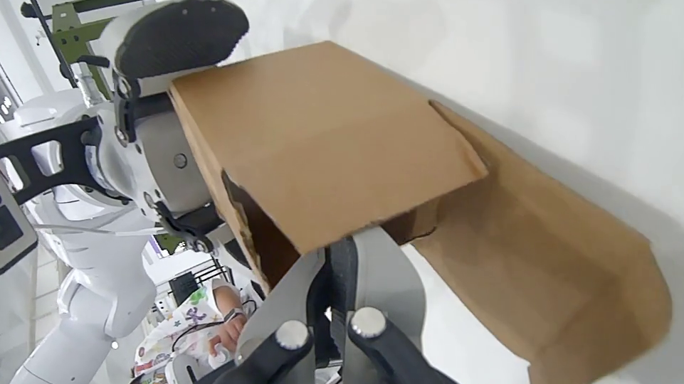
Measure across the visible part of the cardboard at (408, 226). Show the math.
True size ~ 19.2 cm
Edges: (172, 85), (631, 359)
Size in the image = sqrt((631 - 172)**2 + (359 - 85)**2) = 535 px
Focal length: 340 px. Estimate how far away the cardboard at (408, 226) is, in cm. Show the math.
Distance = focal length * true size / size in the image = 340 * 19.2 / 535 = 12.2 cm
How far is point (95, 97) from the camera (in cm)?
22.0
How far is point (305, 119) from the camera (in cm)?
12.5
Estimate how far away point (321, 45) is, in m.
0.165
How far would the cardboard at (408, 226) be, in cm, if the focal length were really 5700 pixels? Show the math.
Distance = focal length * true size / size in the image = 5700 * 19.2 / 535 = 204.6 cm
